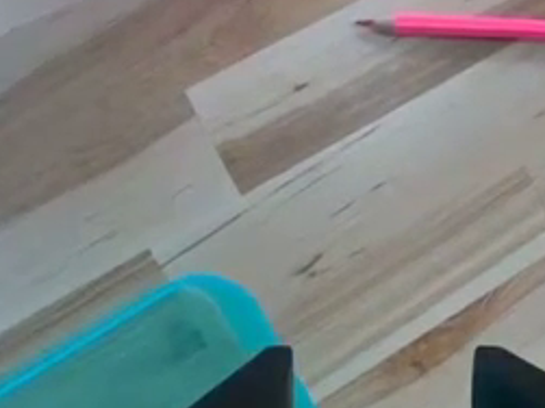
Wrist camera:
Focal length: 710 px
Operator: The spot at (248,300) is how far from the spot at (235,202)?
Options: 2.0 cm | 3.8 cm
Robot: 3.8 cm
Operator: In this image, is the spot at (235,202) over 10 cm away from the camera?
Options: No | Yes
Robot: Yes
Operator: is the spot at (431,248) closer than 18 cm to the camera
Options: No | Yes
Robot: No
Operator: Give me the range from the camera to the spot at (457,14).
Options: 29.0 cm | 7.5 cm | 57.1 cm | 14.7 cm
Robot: 29.0 cm
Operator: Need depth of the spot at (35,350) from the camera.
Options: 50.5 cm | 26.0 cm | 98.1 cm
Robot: 26.0 cm
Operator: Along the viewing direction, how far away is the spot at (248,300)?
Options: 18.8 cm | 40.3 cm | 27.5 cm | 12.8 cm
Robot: 27.5 cm
